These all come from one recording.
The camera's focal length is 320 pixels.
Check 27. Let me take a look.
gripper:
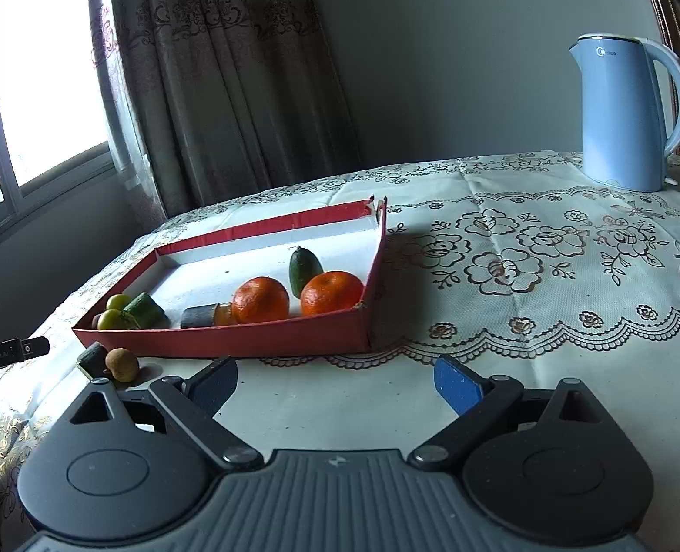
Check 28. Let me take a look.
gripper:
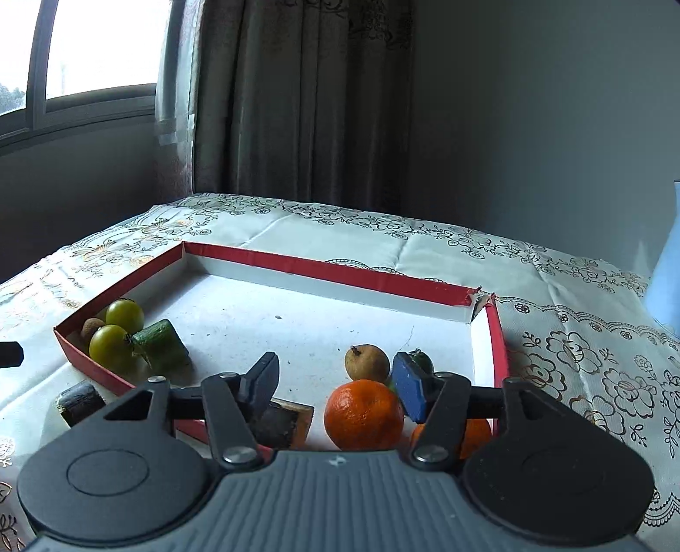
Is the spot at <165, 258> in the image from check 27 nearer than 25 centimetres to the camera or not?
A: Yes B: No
B
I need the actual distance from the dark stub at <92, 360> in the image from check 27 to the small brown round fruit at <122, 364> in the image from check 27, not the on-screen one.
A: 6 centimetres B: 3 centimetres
B
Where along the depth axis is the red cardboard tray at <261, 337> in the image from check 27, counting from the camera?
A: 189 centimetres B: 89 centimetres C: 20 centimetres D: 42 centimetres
C
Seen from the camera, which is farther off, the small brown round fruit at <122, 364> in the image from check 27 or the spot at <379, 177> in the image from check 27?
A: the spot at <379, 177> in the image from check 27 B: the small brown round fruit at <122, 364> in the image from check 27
A
